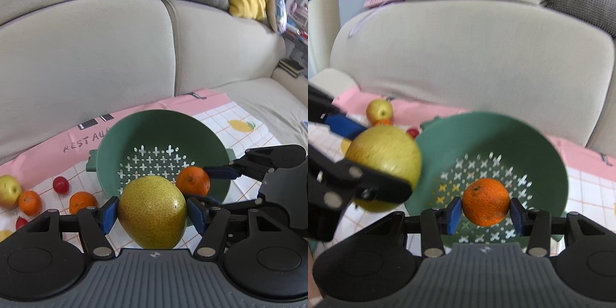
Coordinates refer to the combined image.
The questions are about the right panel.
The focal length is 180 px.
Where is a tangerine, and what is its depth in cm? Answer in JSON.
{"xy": [486, 201], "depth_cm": 13.2}
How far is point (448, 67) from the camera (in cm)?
39.2
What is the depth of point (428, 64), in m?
0.396
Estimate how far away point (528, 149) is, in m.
0.243
